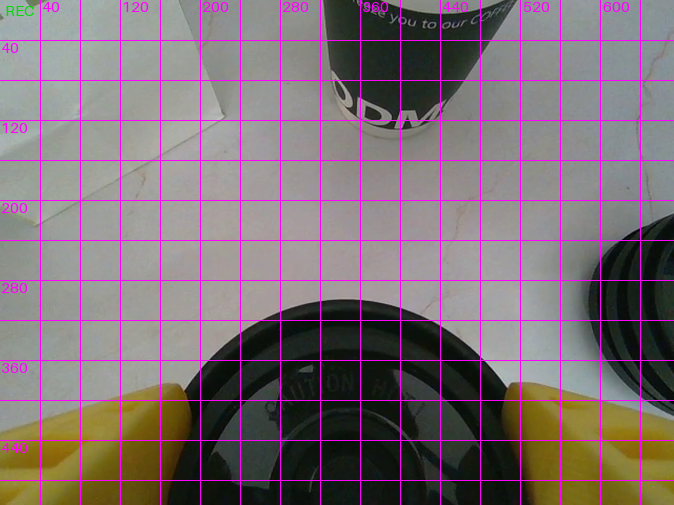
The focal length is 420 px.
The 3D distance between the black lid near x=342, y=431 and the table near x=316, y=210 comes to 0.141 m.
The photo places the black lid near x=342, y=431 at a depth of 0.082 m.
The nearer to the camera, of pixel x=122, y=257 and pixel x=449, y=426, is pixel x=449, y=426.
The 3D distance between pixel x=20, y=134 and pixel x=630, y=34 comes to 0.325 m.
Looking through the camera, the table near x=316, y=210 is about 0.211 m away.
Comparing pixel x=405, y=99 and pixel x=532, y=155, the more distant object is pixel x=532, y=155.
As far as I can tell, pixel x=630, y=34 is 0.250 m from the camera.
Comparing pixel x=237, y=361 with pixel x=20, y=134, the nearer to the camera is pixel x=237, y=361.
